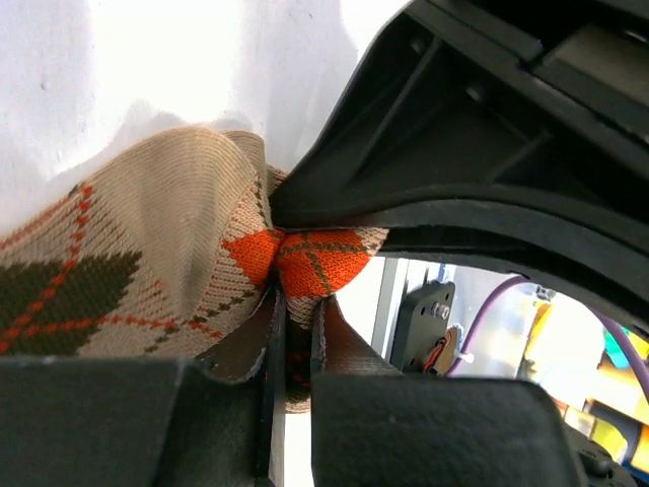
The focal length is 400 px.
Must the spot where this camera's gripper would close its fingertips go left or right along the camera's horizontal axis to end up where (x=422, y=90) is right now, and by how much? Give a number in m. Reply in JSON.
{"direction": "right", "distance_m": 0.032}

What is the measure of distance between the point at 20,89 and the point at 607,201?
0.122 metres

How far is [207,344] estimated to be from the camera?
12.3cm

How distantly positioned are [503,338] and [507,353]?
78 millimetres

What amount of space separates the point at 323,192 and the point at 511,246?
0.186ft

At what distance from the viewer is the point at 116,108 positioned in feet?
0.327

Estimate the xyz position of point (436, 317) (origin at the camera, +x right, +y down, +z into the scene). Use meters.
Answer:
(0.086, 0.053, 0.299)

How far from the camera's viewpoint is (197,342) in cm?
12.1

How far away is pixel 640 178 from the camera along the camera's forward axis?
61 millimetres

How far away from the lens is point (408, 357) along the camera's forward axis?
0.276 meters

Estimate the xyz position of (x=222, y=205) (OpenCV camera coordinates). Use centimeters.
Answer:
(-2.9, -1.2, 11.7)

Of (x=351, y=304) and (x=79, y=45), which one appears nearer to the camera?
(x=79, y=45)

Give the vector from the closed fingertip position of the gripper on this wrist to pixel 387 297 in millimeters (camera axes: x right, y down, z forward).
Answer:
(47, 15, 100)

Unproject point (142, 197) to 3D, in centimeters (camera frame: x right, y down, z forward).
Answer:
(-4.8, -1.3, 10.5)

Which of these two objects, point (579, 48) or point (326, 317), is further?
point (326, 317)

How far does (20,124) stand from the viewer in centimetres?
8.6

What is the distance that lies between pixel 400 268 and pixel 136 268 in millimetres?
174

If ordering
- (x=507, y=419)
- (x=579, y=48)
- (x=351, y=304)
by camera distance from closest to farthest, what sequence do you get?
(x=507, y=419), (x=579, y=48), (x=351, y=304)

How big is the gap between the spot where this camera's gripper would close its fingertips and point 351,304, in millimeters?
73

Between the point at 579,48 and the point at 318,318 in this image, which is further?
the point at 318,318

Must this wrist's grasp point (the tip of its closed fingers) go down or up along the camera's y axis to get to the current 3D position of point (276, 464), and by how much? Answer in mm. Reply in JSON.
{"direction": "down", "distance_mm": 31}

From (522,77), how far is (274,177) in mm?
88

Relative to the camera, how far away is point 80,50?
91 mm

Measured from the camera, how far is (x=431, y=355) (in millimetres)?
313

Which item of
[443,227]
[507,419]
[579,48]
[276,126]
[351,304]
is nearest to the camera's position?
[507,419]

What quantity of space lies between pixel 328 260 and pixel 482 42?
71mm

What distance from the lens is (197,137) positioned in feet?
0.361
